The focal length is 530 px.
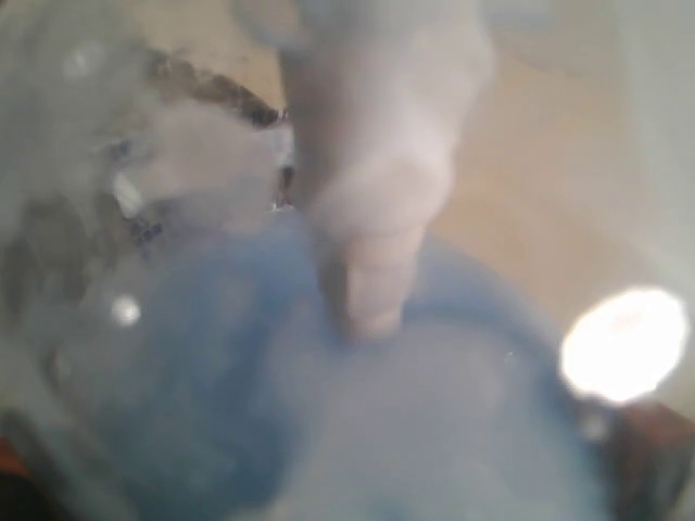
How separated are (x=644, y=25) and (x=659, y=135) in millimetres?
78

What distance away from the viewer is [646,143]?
0.296 meters

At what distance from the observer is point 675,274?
10.31 inches

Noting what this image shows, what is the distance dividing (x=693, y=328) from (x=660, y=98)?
143mm

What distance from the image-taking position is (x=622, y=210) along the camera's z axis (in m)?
0.269

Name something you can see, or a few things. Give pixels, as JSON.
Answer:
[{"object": "blurred bottle", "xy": [327, 413]}]

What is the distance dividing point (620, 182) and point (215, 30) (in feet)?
0.698

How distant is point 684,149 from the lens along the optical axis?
30.5cm

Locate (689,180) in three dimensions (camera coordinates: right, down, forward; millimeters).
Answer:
(187, -32, 295)

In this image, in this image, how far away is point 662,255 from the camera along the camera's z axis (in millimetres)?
264

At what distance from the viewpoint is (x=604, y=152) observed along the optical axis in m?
0.282

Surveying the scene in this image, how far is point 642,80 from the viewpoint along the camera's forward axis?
318 millimetres

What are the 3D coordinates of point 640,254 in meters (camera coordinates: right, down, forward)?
(0.141, 0.008, 0.260)

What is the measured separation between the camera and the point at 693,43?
1.083 ft
